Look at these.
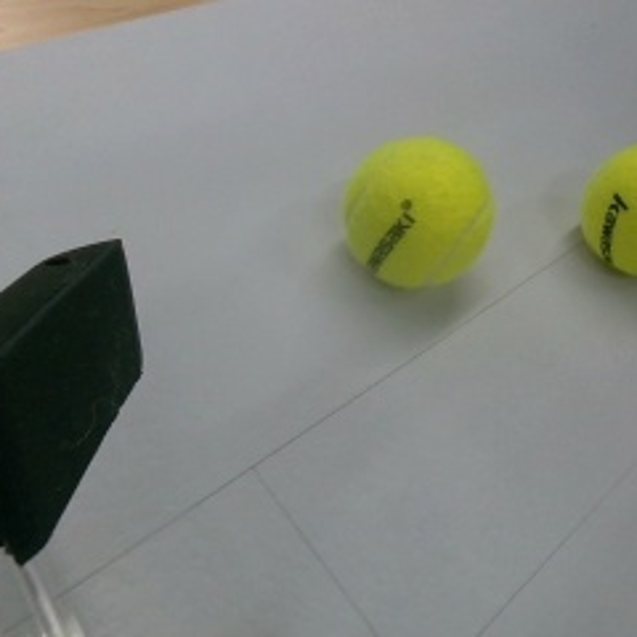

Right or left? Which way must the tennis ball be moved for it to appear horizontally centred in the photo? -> Left
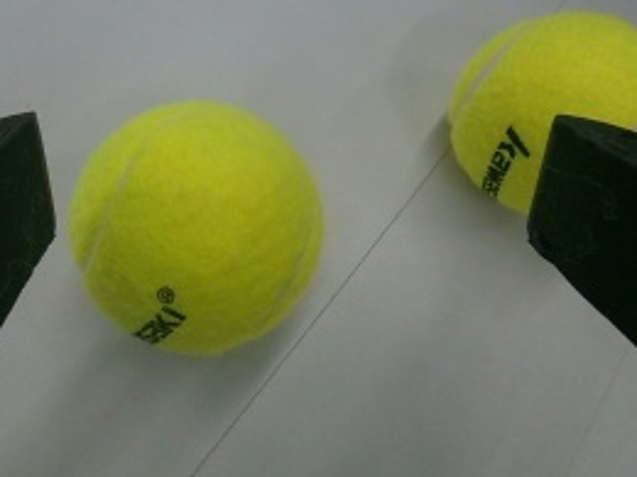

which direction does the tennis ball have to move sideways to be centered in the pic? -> Right
